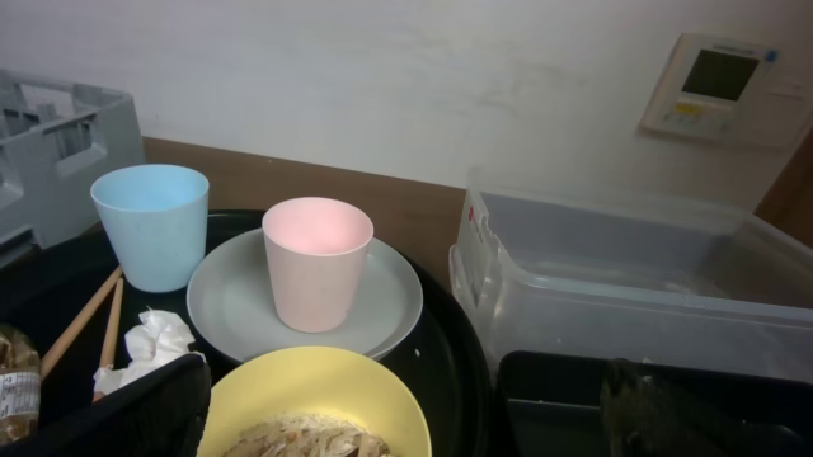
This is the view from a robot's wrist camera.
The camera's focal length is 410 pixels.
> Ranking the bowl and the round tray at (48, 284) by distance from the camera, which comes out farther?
The round tray.
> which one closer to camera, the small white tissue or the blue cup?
The small white tissue.
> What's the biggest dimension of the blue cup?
10.2 cm.
